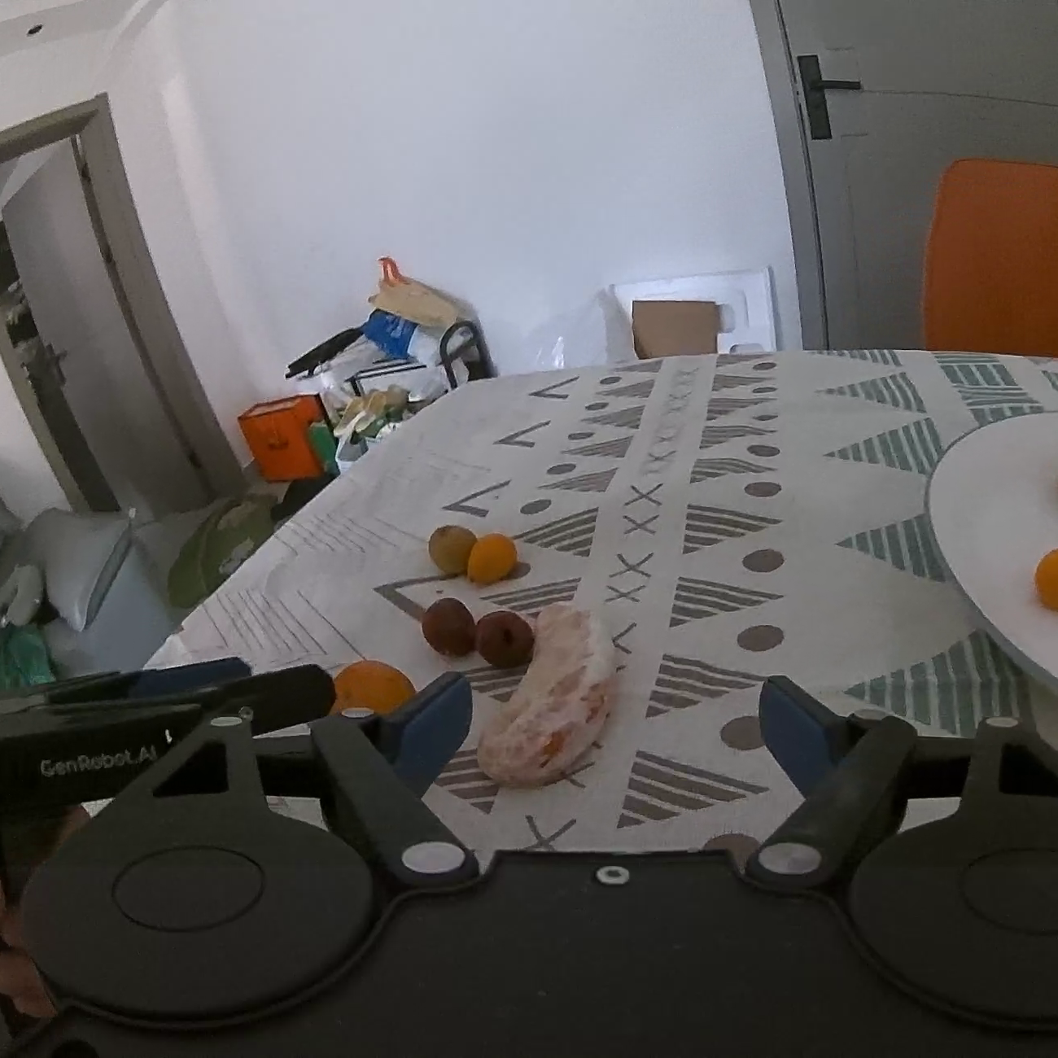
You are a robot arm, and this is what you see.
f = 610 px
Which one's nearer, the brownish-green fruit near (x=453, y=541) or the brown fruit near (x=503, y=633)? The brown fruit
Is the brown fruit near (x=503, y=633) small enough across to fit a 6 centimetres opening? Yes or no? Yes
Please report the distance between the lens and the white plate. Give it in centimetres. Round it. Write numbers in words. Twenty-five centimetres
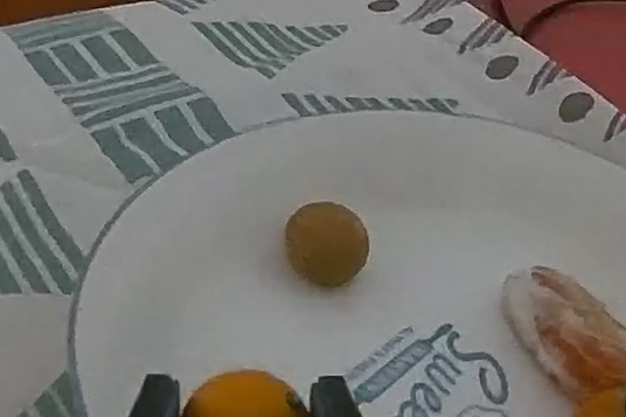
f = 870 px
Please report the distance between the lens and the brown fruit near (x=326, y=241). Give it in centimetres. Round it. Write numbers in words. Twenty-seven centimetres
